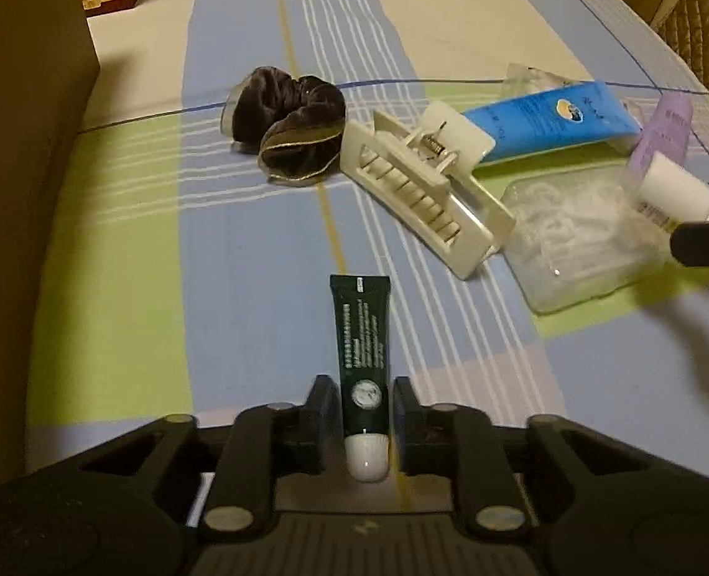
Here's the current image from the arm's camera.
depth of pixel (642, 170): 9 inches
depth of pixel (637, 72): 12 inches
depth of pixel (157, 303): 7 inches
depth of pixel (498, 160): 8 inches
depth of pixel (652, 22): 29 inches
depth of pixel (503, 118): 8 inches
